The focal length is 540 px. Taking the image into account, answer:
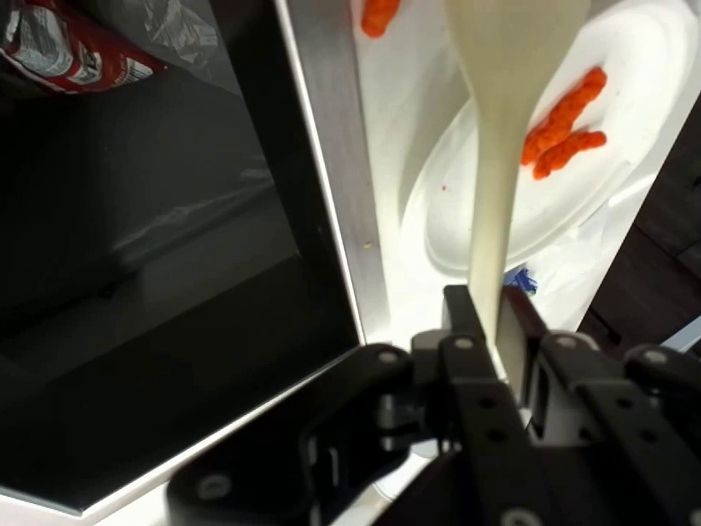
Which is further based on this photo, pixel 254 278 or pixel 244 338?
pixel 254 278

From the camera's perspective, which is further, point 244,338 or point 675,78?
point 244,338

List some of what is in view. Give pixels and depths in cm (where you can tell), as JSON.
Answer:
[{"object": "white plate", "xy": [631, 109], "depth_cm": 23.7}, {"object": "loose corn snack", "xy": [377, 16]}, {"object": "red package", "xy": [88, 63], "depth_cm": 36.2}, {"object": "pale spoon", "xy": [498, 168], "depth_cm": 14.6}]

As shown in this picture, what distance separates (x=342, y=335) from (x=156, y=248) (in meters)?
0.204

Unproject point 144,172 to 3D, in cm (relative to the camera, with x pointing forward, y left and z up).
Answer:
(41.6, 15.5, 6.8)

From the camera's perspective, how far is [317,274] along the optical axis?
0.987 ft

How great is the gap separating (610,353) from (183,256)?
1.180m

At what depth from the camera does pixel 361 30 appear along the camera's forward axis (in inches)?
5.57

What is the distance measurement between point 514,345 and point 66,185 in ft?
1.248

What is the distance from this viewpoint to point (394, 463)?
12.1cm

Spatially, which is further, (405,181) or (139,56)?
(139,56)

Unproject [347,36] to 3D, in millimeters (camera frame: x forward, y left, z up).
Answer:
(140, 1, 59)

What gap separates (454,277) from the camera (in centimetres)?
24.6

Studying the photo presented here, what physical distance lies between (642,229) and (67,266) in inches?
58.12

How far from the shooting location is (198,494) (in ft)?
0.270

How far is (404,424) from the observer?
0.121 metres

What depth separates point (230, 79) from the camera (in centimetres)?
42.4

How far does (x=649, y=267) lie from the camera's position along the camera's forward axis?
1.394 meters
